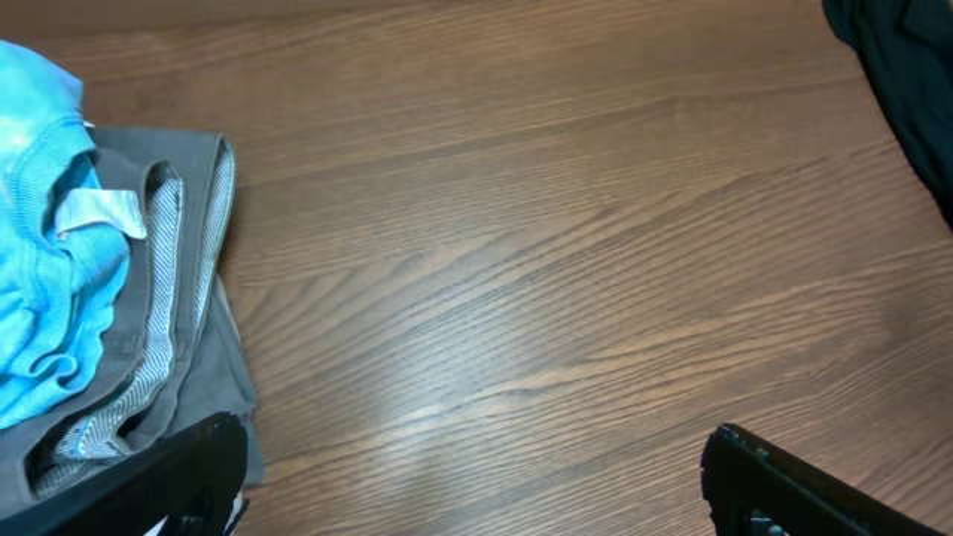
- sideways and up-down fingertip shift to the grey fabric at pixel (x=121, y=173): left: 19 cm and up: 1 cm
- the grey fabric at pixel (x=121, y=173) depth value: 26 cm
